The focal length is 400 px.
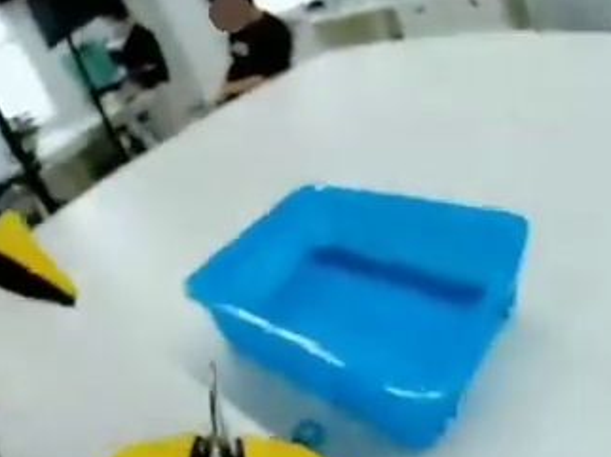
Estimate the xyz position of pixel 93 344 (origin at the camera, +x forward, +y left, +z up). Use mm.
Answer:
(295, 175, -100)

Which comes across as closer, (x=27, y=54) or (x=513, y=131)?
(x=513, y=131)

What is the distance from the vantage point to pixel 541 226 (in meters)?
0.26

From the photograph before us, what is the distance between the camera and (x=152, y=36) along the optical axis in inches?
86.27

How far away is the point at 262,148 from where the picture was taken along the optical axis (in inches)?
22.69

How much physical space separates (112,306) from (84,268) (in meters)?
0.13

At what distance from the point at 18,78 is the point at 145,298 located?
4022mm

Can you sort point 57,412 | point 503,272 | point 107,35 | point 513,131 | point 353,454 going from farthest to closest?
point 107,35
point 513,131
point 57,412
point 503,272
point 353,454

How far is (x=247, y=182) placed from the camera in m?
0.49

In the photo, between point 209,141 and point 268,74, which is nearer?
point 209,141

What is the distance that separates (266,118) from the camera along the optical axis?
720 mm

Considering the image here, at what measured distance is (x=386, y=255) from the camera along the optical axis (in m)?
0.27

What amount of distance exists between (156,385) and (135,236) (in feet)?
0.86

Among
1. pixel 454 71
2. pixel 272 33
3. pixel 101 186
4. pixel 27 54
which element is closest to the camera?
pixel 454 71

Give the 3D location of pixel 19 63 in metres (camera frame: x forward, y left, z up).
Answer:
(2.972, 2.700, 1.694)

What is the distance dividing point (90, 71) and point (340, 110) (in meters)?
1.54

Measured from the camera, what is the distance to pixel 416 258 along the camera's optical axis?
0.26 m

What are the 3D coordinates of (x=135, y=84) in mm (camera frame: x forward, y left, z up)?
(2100, 961, 864)

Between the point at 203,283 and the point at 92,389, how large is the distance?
0.407ft

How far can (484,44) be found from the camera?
766mm

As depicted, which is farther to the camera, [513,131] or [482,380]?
[513,131]

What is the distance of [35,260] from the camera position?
12.4 centimetres

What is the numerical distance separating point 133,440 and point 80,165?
8.861ft
